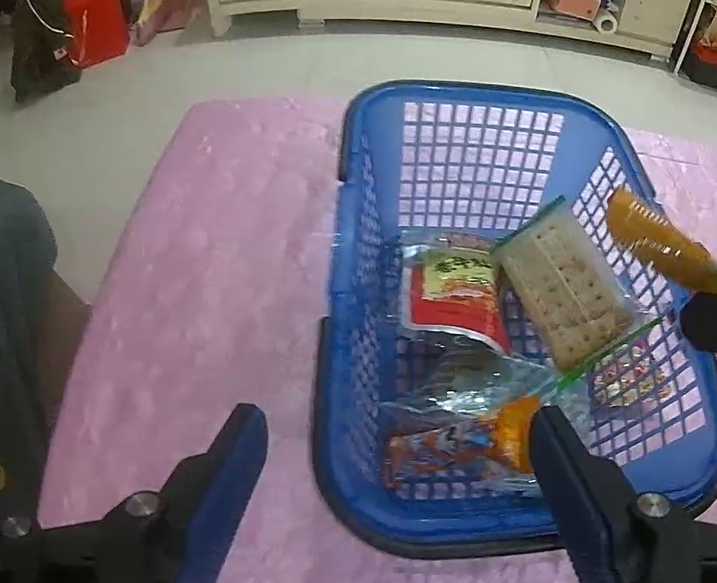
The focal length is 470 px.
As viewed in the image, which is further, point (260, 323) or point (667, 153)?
point (667, 153)

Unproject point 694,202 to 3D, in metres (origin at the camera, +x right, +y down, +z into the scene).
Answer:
(0.349, -0.093, 0.390)

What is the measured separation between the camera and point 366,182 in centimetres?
25.9

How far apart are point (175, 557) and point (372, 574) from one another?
0.207m

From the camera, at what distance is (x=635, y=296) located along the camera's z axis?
0.229 meters

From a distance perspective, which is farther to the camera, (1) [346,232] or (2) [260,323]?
(2) [260,323]

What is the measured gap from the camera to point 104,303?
0.341 metres

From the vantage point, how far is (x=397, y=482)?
0.263 metres

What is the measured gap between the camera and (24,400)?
1.554 ft

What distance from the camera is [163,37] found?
1.492 metres

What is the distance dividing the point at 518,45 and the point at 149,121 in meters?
1.208

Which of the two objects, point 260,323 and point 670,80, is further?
point 670,80

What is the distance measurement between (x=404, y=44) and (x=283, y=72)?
0.402 meters

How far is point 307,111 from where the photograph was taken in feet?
1.531

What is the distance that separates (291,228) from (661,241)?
0.305 metres

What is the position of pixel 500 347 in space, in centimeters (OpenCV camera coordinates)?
(8.1, 3.2, 25.7)

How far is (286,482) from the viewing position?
0.873 ft

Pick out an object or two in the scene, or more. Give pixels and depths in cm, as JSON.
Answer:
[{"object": "orange-red packet", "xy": [449, 453], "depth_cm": 23.0}, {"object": "cracker pack", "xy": [563, 294], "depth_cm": 25.5}, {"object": "pink tablecloth", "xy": [205, 272], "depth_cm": 35.5}, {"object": "red snack packet", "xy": [453, 301], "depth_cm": 27.2}, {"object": "blue plastic basket", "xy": [464, 91], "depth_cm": 27.3}]
